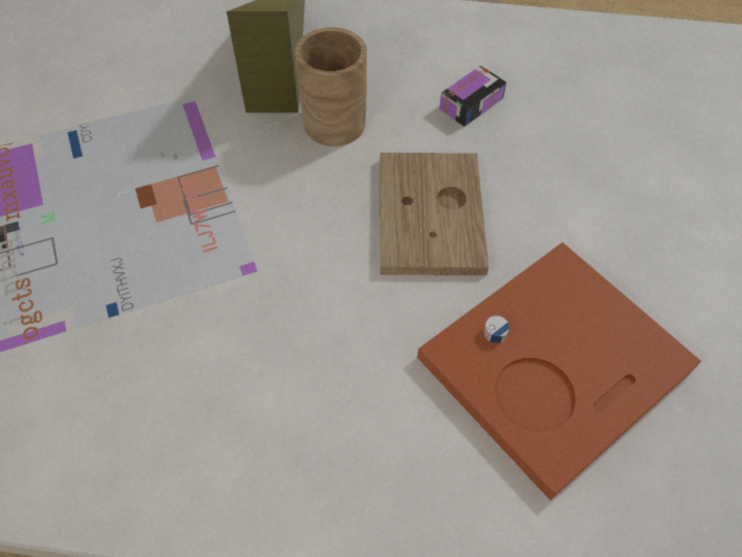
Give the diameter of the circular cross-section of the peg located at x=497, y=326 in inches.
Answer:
approx. 0.7 inches
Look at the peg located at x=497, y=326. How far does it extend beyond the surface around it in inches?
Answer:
approx. 0.4 inches
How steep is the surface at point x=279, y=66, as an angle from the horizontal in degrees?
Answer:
approx. 90 degrees
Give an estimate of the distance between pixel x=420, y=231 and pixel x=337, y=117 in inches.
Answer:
approx. 4.9 inches
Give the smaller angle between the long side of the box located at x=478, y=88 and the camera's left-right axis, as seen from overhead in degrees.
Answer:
approx. 43 degrees
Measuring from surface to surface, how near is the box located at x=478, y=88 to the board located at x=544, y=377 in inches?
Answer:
approx. 6.0 inches
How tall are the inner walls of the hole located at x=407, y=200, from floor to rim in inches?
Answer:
approx. 0.2 inches
